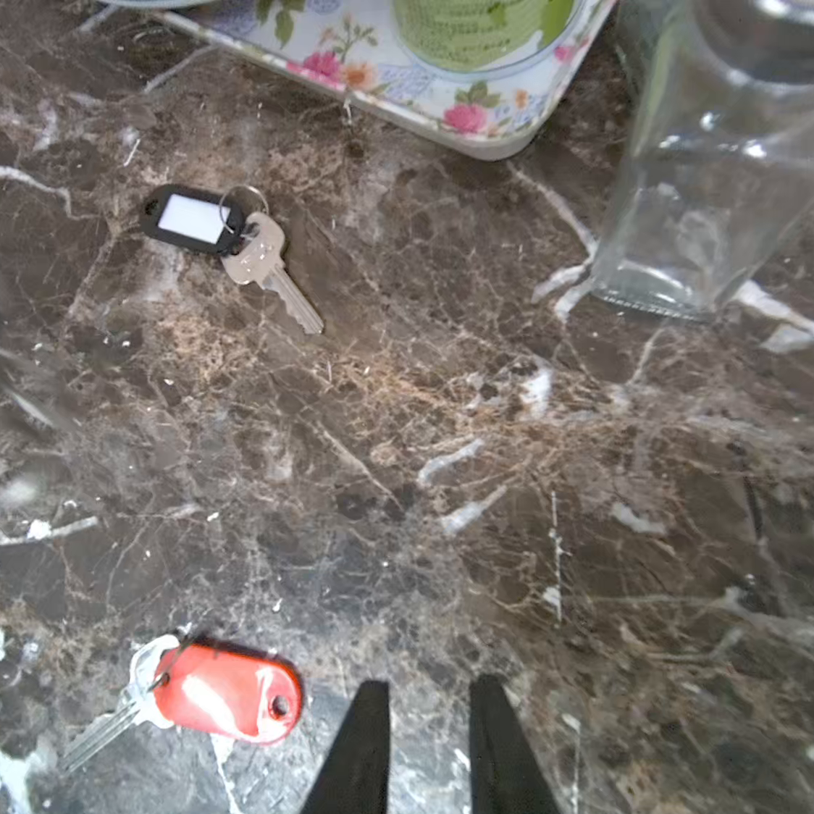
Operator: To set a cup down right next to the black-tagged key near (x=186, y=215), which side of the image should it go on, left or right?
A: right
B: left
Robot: B
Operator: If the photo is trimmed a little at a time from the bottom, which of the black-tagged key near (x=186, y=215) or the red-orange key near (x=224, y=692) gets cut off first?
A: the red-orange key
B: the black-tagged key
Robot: A
